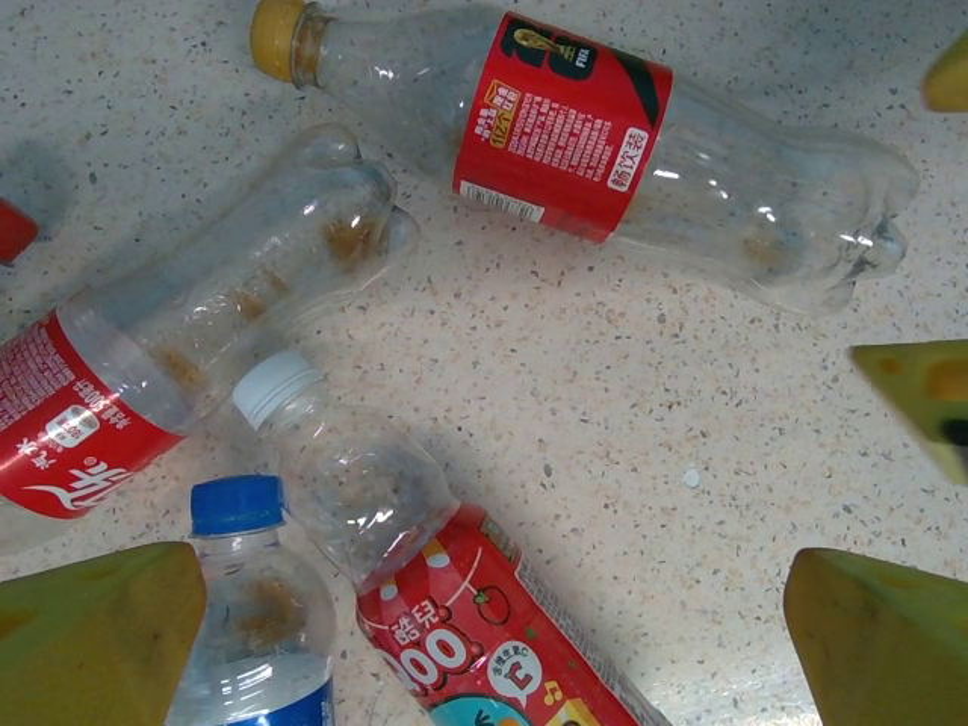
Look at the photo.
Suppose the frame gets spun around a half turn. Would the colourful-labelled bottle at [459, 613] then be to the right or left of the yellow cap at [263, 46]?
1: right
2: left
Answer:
2
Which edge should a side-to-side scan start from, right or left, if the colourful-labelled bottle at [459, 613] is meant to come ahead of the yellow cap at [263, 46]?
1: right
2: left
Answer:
1
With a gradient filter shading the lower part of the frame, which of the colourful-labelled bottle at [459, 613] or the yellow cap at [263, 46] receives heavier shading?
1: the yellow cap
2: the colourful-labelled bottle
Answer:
2
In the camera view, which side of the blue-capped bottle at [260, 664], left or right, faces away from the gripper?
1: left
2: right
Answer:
1
